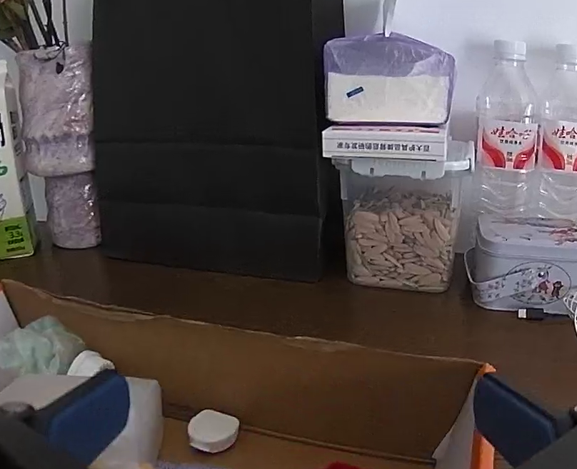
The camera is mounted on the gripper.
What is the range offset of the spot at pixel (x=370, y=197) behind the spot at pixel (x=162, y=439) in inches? Depth-wise, the spot at pixel (x=370, y=197) exceeds the spot at pixel (x=162, y=439) by 6.5 inches.
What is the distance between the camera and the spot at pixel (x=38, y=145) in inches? The depth of the spot at pixel (x=38, y=145) is 21.8 inches.
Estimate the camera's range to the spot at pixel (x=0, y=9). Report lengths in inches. The distance from the camera to the spot at pixel (x=0, y=9) is 20.2 inches.
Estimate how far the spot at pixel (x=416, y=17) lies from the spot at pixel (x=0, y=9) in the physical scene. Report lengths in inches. The Euclidean distance from the spot at pixel (x=0, y=9) to the spot at pixel (x=416, y=17) measures 18.3 inches.
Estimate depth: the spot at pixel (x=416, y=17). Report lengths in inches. The range from the camera to the spot at pixel (x=416, y=17) is 19.5 inches.
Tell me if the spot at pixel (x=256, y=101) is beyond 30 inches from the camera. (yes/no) No.
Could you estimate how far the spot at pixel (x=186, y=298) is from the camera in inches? The spot at pixel (x=186, y=298) is at a depth of 19.0 inches.
